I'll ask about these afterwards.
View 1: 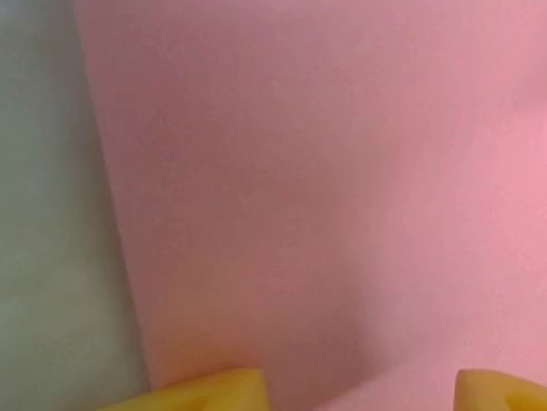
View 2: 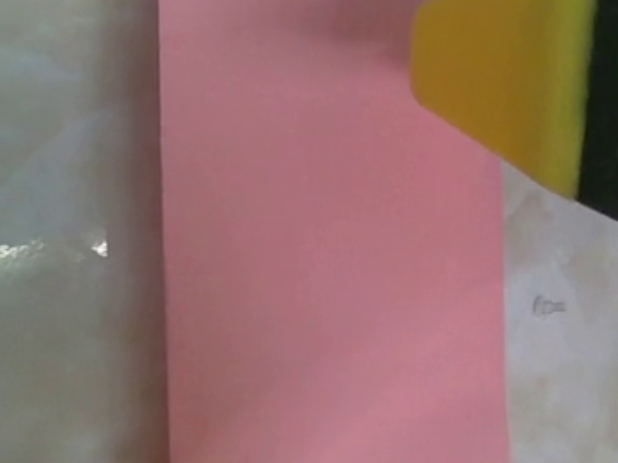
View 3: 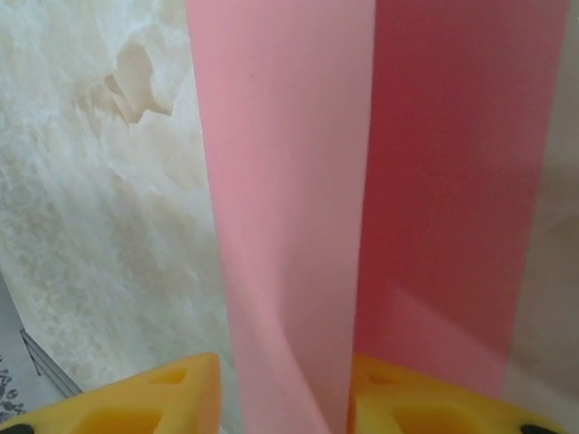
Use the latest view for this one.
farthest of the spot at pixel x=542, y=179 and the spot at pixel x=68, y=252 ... The spot at pixel x=68, y=252.
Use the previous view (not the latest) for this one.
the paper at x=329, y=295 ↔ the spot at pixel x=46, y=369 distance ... 5.4 cm.
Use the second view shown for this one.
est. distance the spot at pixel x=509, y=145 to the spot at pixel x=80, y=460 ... 8.3 cm.
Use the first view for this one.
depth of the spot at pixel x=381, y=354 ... 10.7 cm.
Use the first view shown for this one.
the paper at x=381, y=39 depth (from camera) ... 9.1 cm.
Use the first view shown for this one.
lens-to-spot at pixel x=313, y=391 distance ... 10.3 cm.
